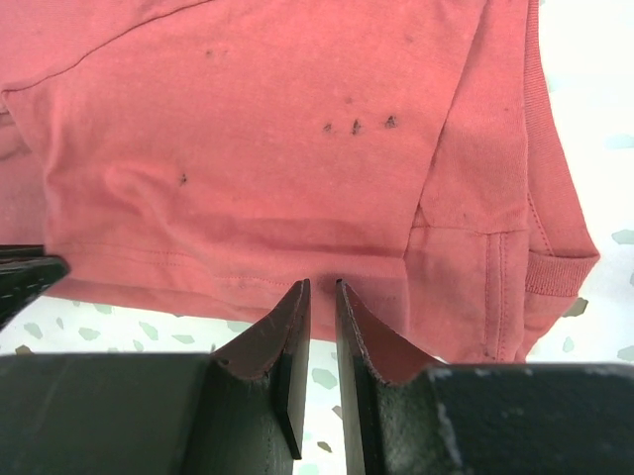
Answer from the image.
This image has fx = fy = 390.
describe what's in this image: A folded pinkish-red garment with a few small dark spots lies on a white surface with a greenish leaf-like pattern, with black gripper fingers at the bottom and another dark object poking in from the left.
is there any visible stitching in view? Yes, there are stitched seams on the reddish fabric.
How long is a straight line from the fingertips to the shirt at (249,119)? 0.090 metres
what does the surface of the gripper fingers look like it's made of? The gripper fingers look like black plastic.
